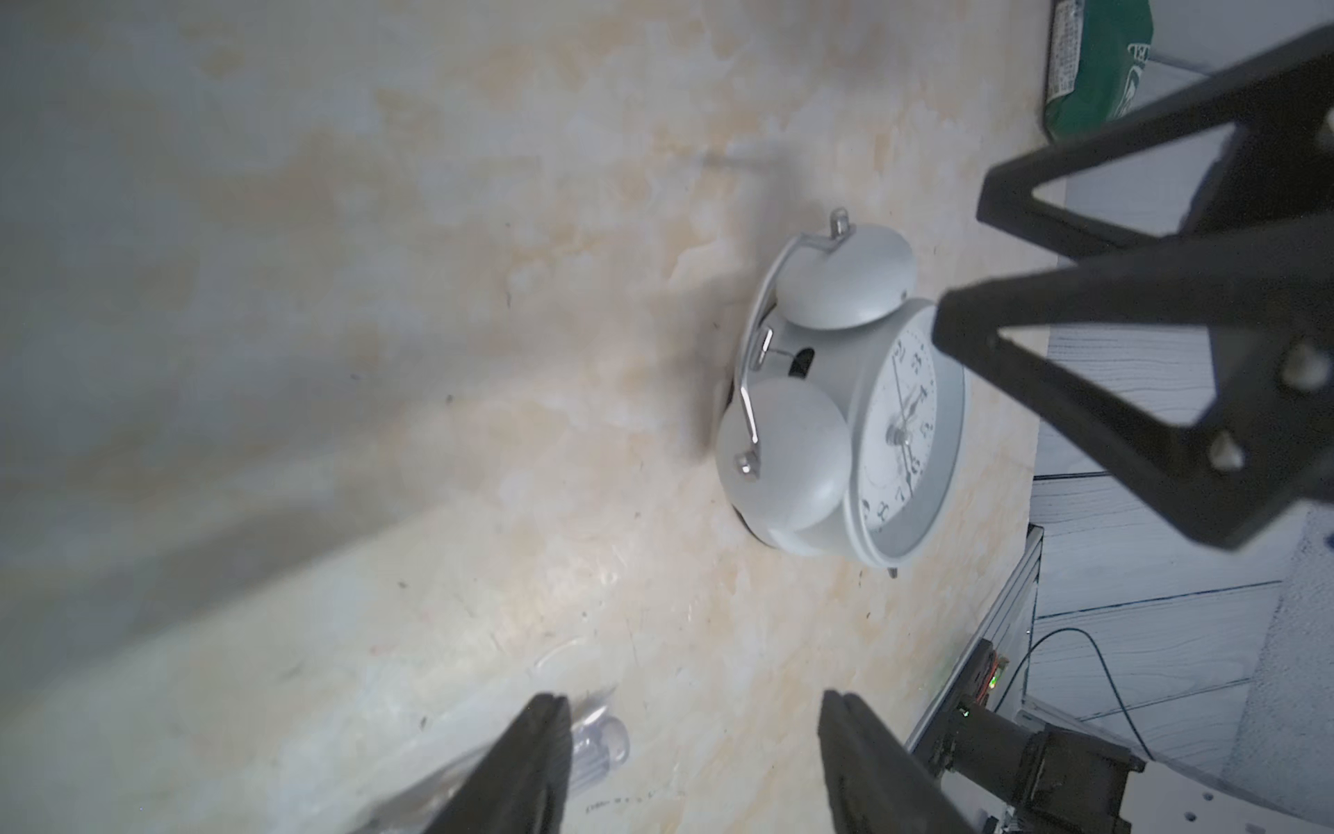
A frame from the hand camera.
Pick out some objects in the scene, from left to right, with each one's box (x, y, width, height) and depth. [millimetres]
1. clear plastic tube: [355, 691, 275, 143], 168 mm
2. white alarm clock: [715, 209, 252, 360], 145 mm

